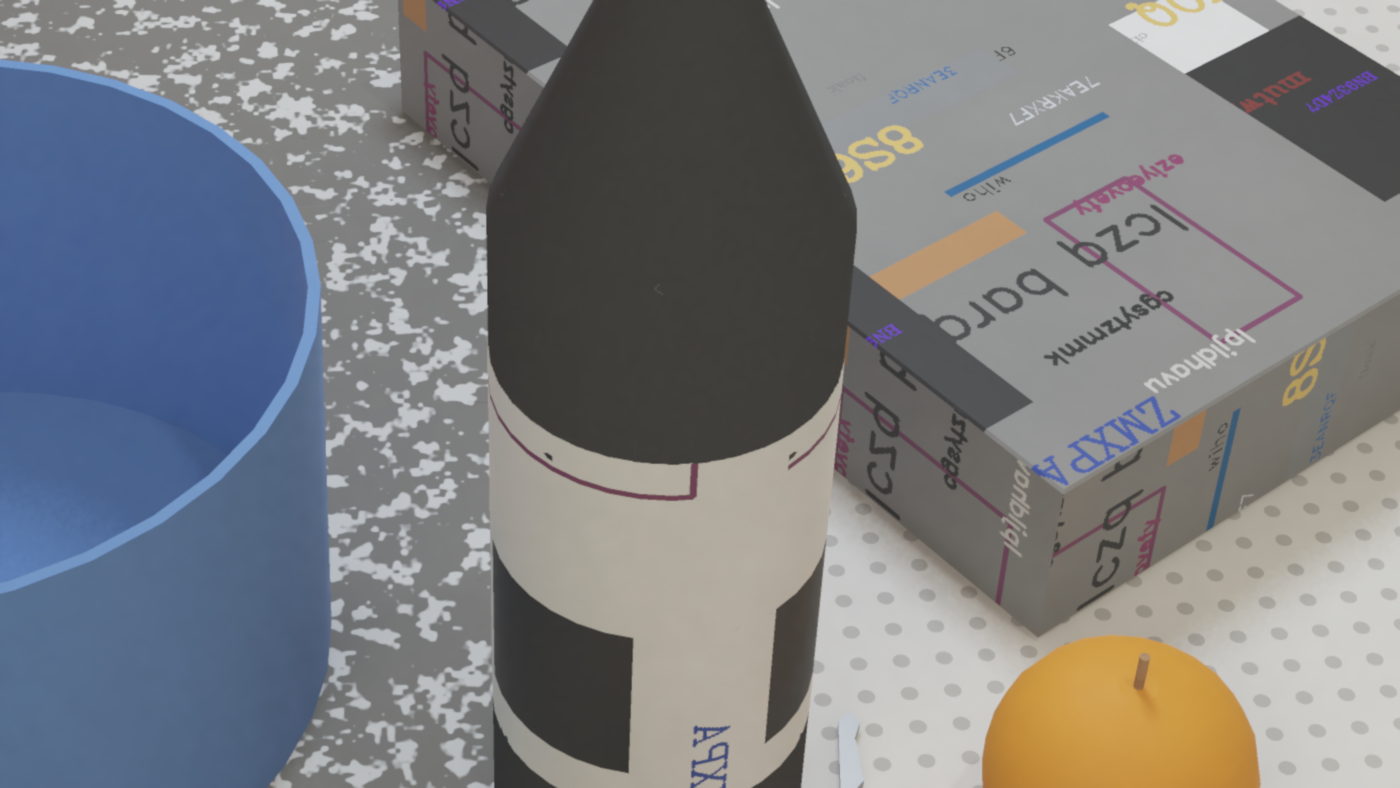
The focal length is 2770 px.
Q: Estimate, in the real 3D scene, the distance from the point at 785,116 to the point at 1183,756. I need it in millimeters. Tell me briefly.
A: The point at 785,116 and the point at 1183,756 sit about 193 mm from each other.
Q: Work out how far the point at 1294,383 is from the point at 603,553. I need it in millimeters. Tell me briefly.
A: Going straight from the point at 1294,383 to the point at 603,553 covers 252 mm.
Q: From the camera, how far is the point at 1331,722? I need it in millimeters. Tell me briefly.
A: The point at 1331,722 is at a depth of 720 mm.
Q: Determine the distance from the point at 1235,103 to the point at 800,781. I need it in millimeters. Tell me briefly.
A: Going straight from the point at 1235,103 to the point at 800,781 covers 273 mm.
